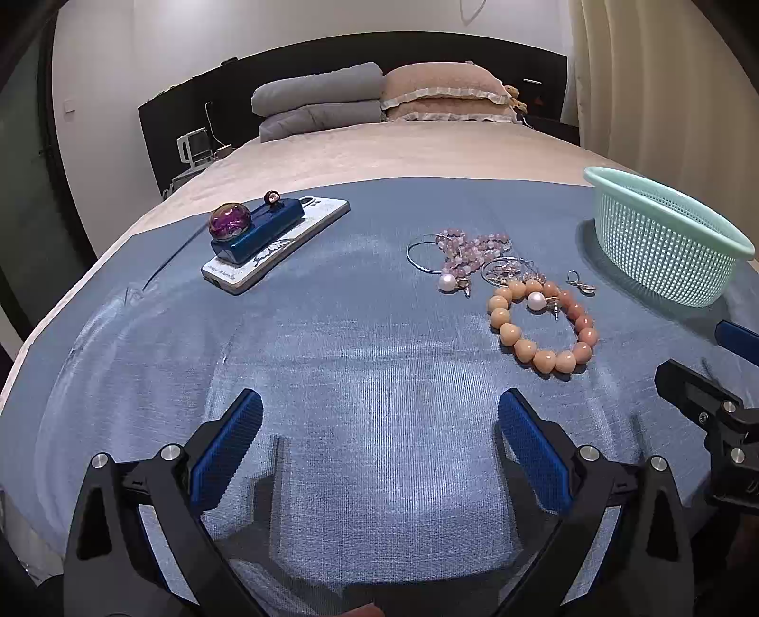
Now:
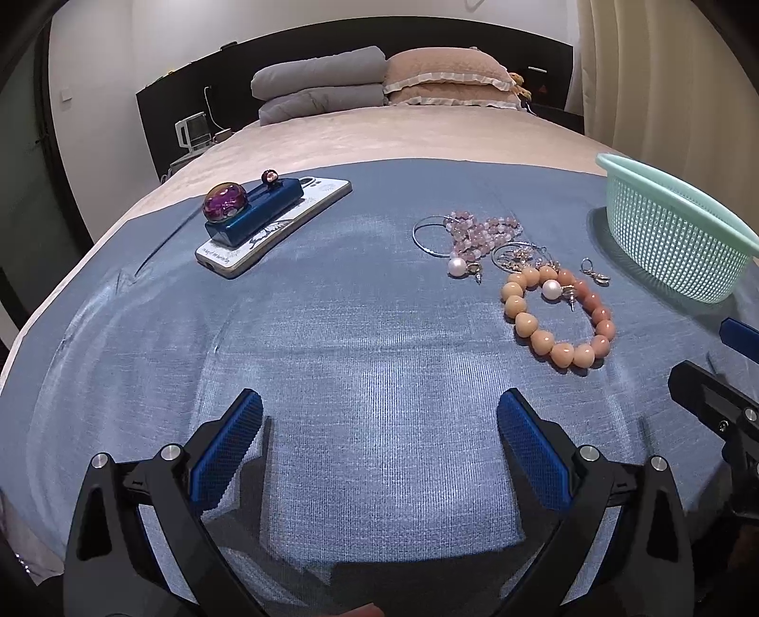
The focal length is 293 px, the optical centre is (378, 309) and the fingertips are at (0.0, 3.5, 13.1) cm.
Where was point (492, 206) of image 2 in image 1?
[483, 222]
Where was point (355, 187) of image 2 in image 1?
[352, 206]
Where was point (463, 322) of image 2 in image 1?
[451, 333]
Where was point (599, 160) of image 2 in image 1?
[587, 174]
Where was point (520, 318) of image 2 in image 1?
[504, 328]
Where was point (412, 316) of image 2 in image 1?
[405, 329]
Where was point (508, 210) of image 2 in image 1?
[499, 227]
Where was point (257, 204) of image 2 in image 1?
[260, 224]
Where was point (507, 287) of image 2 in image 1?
[493, 300]
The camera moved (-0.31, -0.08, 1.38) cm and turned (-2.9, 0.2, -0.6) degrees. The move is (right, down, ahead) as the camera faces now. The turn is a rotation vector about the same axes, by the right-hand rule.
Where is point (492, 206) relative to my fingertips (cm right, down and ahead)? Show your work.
Match in image 1: (483, 222)
Lens distortion: too large to triangulate
Depth ≈ 24.5 cm
Right of the camera ≈ 10.6 cm
Down from the camera ≈ -9.5 cm
Offset = (right, down, depth) - fingertips = (10.6, -9.5, 24.5) - (0.0, 3.5, 13.1) = (10.6, -13.0, 11.4) cm
Between the fingers? no
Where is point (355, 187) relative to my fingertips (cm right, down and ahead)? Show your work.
Match in image 1: (352, 206)
Lens distortion: small
Corrected for the turn = (352, 206) rotated by (2.9, -0.2, 0.6) degrees = (352, 189)
Disparity in x = 352 - 355 = -3 px, too small to triangulate
Depth ≈ 29.7 cm
Right of the camera ≈ -2.5 cm
Down from the camera ≈ -13.2 cm
Offset = (right, down, depth) - fingertips = (-2.5, -13.2, 29.7) - (0.0, 3.5, 13.1) = (-2.5, -16.7, 16.6) cm
Between the fingers? no
